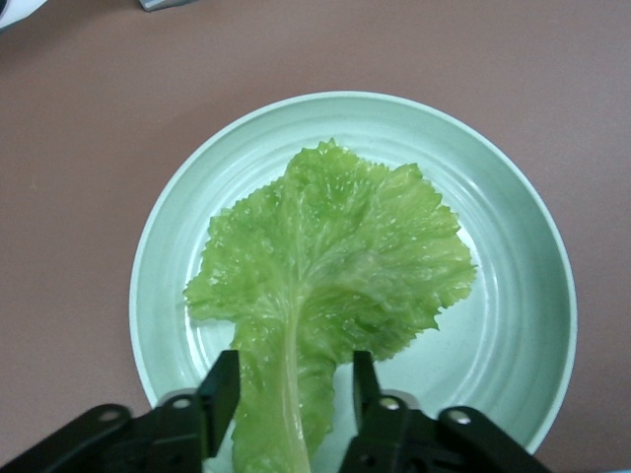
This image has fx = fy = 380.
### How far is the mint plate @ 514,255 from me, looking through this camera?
Roughly 7.4 inches.

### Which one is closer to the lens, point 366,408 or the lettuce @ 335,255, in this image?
Point 366,408.

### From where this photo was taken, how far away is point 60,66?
Roughly 9.2 inches.

